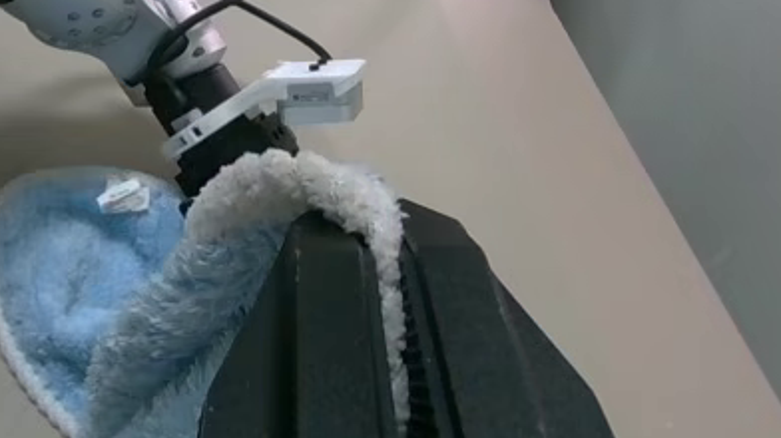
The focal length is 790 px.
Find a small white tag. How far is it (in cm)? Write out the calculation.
Pixel: (124, 196)
Edges: (98, 196), (148, 196)
Apparent span = 148 − 98 = 50 px
True span ≈ 2.6 cm
Distance = focal length × true span / apparent span = 790 × 2.6 / 50 = 41.1 cm
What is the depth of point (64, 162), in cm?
42.5
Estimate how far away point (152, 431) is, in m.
0.102
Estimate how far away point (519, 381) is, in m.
0.065
